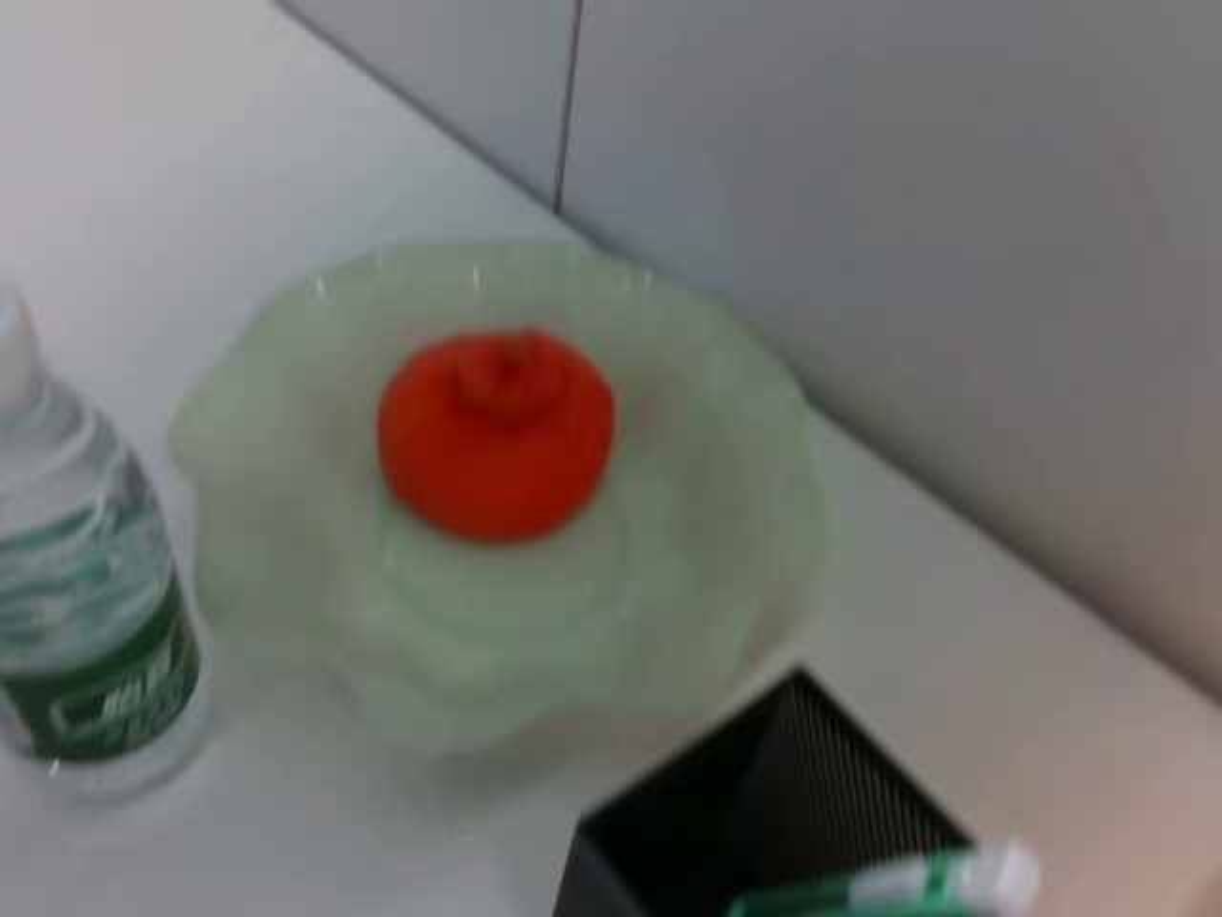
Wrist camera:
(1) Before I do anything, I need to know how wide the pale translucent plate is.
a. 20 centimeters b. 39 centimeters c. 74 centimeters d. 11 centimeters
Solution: a.
